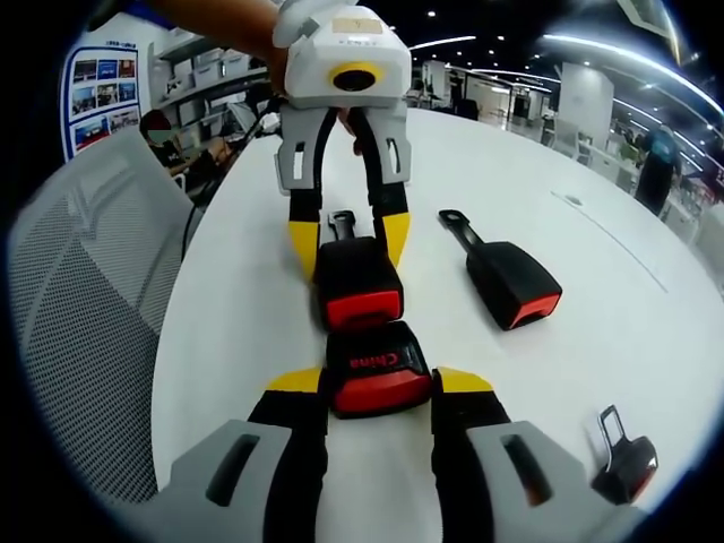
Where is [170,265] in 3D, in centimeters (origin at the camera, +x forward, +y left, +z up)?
(20.8, 23.3, 0.0)

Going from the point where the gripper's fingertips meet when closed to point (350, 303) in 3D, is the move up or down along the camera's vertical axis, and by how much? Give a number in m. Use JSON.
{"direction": "up", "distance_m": 0.040}

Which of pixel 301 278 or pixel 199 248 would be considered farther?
pixel 199 248

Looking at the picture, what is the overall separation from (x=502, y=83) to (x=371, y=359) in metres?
6.551

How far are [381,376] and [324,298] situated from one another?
2.26 inches

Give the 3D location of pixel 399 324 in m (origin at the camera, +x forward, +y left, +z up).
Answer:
(0.130, -0.017, -0.033)

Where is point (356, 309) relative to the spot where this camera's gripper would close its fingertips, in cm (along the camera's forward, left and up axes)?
(1.1, 1.1, 3.7)

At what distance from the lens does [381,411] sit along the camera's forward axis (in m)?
0.101

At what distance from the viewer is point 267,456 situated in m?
0.043

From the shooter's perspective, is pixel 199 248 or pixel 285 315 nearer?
pixel 285 315

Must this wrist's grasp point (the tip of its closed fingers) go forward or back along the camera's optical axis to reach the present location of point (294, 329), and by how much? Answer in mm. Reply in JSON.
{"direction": "forward", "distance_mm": 25}

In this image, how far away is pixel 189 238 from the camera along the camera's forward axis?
25.0cm

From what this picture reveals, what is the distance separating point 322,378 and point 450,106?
5.321 m

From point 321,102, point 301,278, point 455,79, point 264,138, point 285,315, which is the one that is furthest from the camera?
point 455,79

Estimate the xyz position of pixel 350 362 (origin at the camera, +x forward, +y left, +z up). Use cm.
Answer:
(10.6, 0.9, -4.6)

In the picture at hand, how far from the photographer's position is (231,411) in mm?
103

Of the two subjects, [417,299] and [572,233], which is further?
[572,233]

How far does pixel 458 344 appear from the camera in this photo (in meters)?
0.139

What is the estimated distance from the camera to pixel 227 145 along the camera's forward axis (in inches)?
62.44

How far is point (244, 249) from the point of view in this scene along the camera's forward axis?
8.71 inches

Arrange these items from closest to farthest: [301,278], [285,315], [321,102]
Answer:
1. [321,102]
2. [285,315]
3. [301,278]

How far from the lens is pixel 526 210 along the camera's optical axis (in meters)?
0.276

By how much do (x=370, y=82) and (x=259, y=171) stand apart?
15.58 inches

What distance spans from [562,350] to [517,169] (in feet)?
1.506

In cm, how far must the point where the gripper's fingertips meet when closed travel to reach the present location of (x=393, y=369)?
2.9

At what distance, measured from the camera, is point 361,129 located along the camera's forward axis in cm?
15.8

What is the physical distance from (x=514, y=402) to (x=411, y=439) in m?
0.064
